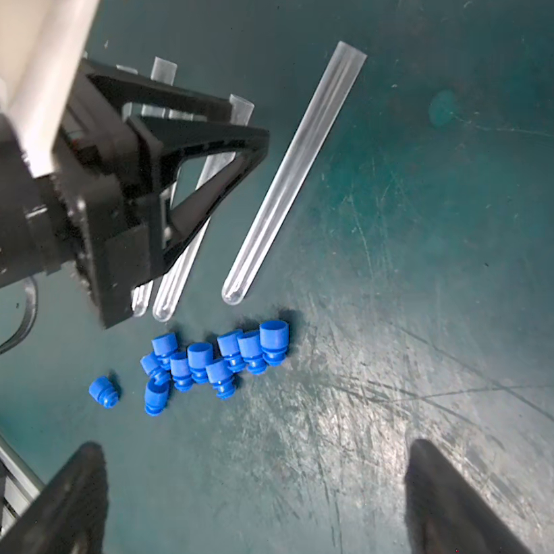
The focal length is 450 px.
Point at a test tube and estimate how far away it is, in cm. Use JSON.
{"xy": [347, 59], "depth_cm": 24.2}
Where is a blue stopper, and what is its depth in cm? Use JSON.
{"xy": [104, 391], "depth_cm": 35.0}
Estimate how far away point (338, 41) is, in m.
0.246
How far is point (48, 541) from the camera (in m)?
0.077
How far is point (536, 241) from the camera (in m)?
0.186
